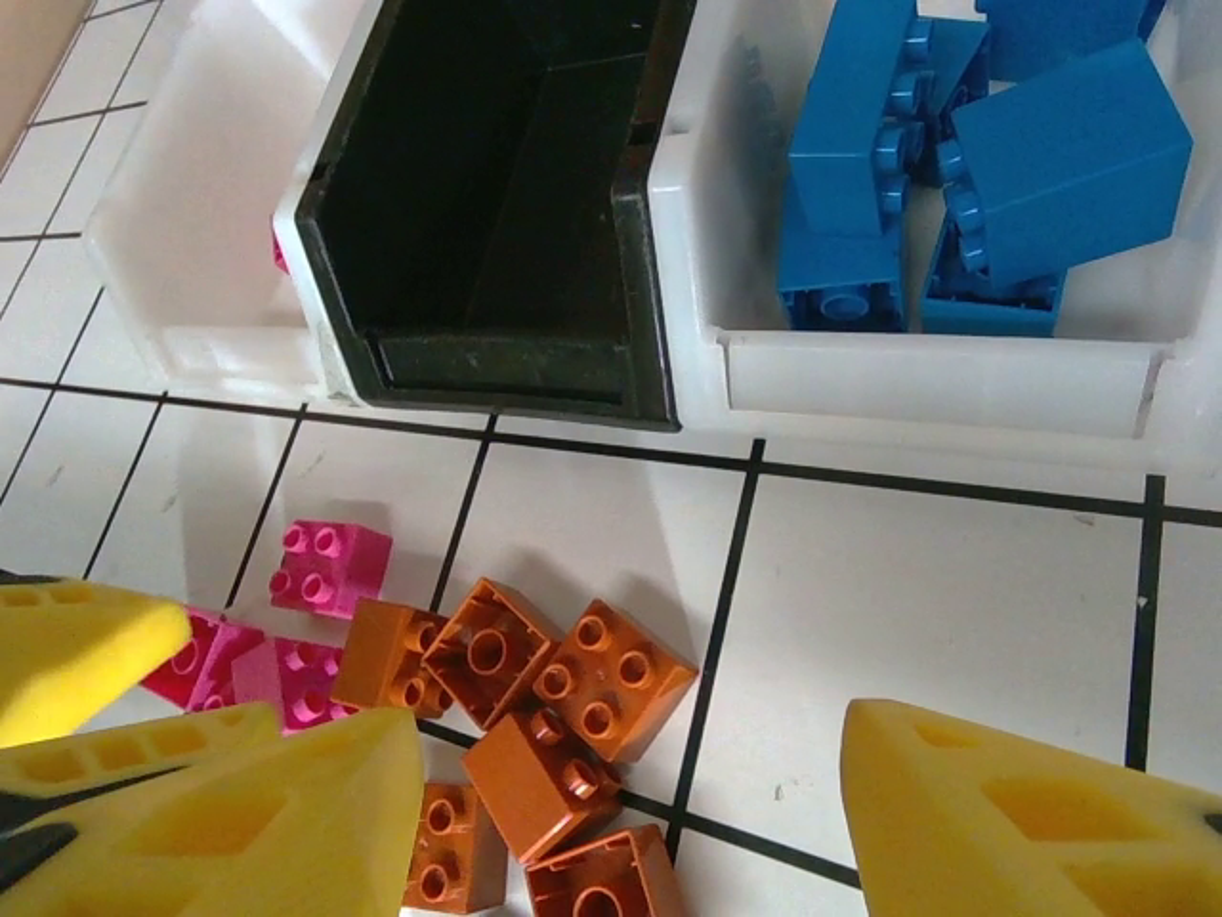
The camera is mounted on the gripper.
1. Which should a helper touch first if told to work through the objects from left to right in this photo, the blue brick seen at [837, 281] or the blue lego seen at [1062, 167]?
the blue brick
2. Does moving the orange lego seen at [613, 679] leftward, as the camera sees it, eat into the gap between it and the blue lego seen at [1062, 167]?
no
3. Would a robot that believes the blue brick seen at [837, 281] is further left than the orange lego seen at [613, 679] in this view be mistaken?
yes
